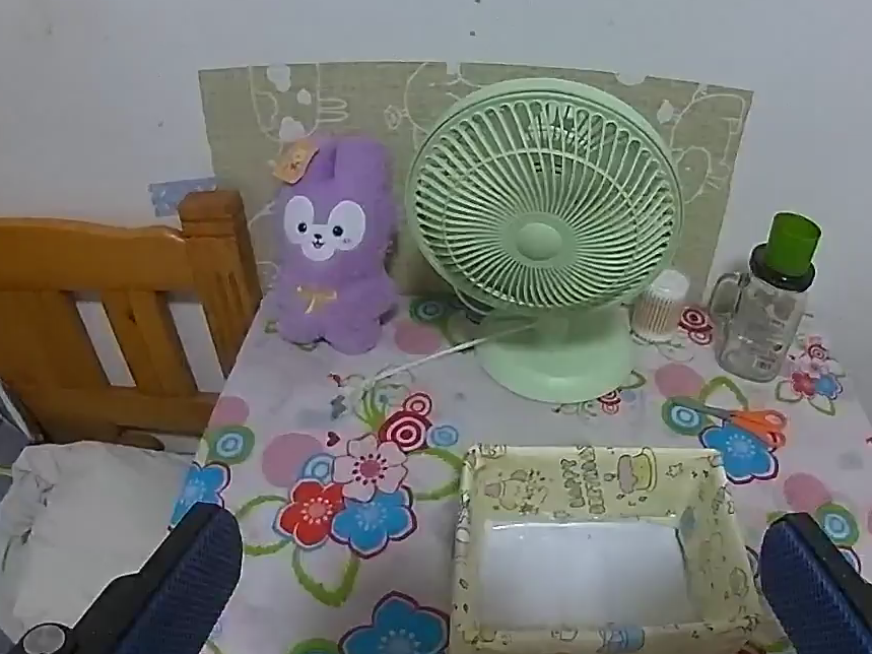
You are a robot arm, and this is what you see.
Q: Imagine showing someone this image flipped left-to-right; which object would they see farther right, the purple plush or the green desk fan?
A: The purple plush
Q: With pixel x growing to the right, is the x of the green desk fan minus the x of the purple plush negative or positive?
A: Positive
